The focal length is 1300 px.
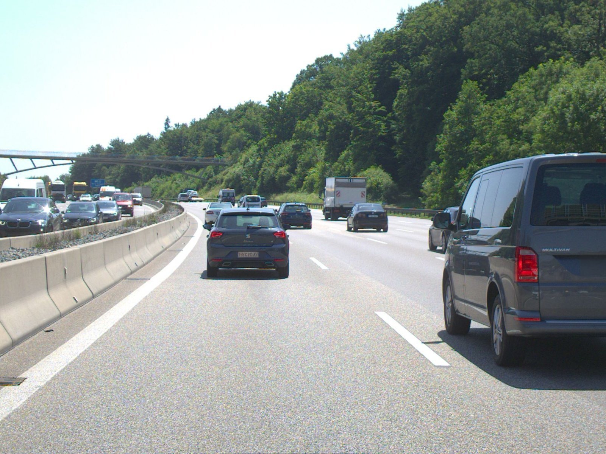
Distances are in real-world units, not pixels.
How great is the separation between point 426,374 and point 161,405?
9.74ft

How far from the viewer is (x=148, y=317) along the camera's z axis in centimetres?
1742

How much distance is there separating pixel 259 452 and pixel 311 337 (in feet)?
22.5

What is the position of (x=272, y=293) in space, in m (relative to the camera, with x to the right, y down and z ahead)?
(-0.52, 1.14, 22.25)

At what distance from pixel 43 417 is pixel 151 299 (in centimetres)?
1138

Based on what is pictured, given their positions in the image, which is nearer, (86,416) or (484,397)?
(86,416)

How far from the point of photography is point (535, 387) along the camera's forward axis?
10867 mm

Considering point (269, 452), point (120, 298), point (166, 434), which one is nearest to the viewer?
point (269, 452)

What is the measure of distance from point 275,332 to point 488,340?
116 inches

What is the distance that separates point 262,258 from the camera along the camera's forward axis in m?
24.8

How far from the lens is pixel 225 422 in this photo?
9.09 meters

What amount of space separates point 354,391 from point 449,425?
175 cm

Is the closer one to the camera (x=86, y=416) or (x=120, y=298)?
(x=86, y=416)

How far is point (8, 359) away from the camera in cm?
1252

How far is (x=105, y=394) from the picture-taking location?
10385mm

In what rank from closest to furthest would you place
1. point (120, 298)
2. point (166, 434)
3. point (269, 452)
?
point (269, 452) < point (166, 434) < point (120, 298)

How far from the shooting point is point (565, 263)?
10.2 metres

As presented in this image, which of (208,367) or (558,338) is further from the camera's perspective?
(208,367)

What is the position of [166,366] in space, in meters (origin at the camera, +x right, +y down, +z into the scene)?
(-1.29, 1.30, 12.20)

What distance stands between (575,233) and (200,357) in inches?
174

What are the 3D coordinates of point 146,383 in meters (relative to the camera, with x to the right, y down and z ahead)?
(-1.32, 1.32, 11.00)

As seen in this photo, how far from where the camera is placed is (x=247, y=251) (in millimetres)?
24728

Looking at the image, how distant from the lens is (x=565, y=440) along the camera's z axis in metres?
8.48
